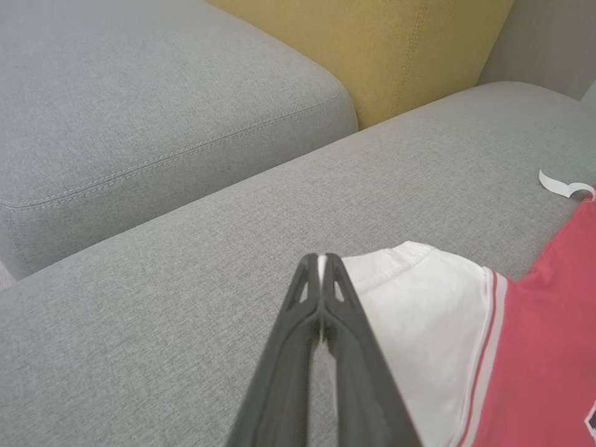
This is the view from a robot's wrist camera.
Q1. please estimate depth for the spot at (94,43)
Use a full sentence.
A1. From the lens, the spot at (94,43) is about 52.0 centimetres away.

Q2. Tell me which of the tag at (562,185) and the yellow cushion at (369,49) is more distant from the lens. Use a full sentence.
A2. Depth comparison of the tag at (562,185) and the yellow cushion at (369,49): the farther is the yellow cushion.

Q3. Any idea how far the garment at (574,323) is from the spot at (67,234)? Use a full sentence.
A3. Measured in 3D, the distance from the garment at (574,323) to the spot at (67,234) is 47.5 centimetres.

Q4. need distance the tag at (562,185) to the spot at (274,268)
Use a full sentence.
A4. The actual distance between the tag at (562,185) and the spot at (274,268) is close to 31.1 centimetres.

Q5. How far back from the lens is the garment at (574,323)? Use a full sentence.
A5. The distance between the camera and the garment at (574,323) comes out to 18.3 centimetres.

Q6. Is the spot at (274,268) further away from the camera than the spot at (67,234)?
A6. No

